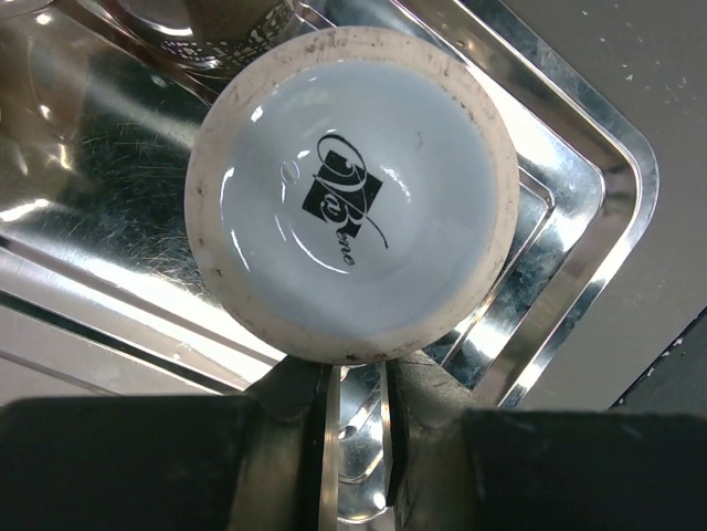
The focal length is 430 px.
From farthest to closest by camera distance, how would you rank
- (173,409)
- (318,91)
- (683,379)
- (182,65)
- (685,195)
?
1. (683,379)
2. (685,195)
3. (182,65)
4. (318,91)
5. (173,409)

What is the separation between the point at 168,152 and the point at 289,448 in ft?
0.471

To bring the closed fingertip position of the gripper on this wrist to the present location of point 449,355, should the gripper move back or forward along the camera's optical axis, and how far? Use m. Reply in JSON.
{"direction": "forward", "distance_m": 0.065}

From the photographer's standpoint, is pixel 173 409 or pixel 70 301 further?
pixel 70 301

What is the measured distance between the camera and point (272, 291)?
0.087m

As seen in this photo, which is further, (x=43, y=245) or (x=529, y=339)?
(x=529, y=339)

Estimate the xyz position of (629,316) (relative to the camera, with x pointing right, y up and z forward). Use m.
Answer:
(0.147, -0.027, 0.232)

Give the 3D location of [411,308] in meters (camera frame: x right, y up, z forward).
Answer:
(0.011, -0.009, 0.091)

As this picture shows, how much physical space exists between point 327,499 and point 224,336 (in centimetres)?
12.1

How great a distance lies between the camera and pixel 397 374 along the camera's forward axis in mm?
91

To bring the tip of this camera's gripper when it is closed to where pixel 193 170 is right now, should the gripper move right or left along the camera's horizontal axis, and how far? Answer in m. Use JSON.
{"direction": "left", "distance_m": 0.031}

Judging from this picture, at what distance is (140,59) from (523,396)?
22.3 centimetres

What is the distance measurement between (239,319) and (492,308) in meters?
0.154

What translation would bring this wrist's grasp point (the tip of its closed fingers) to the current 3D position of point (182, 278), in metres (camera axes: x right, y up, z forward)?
(-0.073, 0.014, 0.026)

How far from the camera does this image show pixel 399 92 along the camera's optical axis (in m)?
0.081

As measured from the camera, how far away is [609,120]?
0.184 meters

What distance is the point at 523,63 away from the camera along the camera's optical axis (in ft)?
0.559

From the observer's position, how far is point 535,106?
18.3 centimetres

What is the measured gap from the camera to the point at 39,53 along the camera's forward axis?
5.63 inches

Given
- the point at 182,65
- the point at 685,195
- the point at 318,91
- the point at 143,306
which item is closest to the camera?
the point at 318,91

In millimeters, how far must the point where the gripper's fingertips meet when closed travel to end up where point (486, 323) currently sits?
90

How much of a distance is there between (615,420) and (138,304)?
0.588ft

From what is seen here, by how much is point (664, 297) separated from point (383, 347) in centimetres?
21.5

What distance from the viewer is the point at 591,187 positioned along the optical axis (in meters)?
0.202

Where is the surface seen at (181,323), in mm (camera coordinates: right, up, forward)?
(-75, -24, 181)

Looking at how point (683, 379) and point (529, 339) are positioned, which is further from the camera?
point (683, 379)

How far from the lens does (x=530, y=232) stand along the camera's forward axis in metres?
0.203
